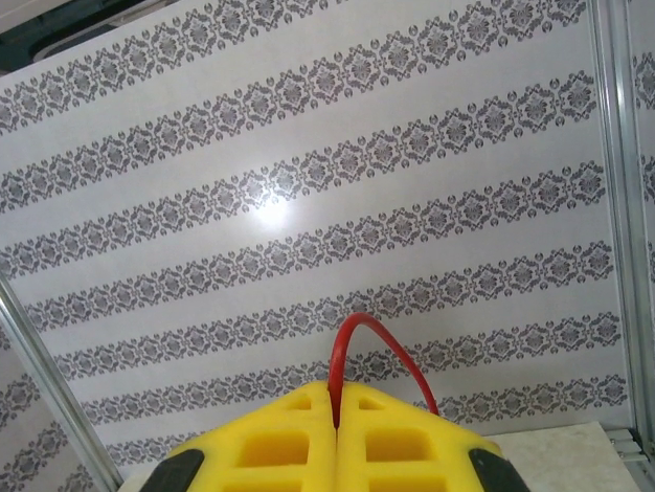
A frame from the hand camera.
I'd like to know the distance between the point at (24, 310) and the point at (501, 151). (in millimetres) The distance is about 1036 mm.
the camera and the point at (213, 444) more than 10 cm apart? No.
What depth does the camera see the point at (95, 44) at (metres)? About 0.702 m from the camera.
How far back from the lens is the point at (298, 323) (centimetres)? 82.2 cm from the camera.
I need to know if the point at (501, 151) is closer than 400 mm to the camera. No.
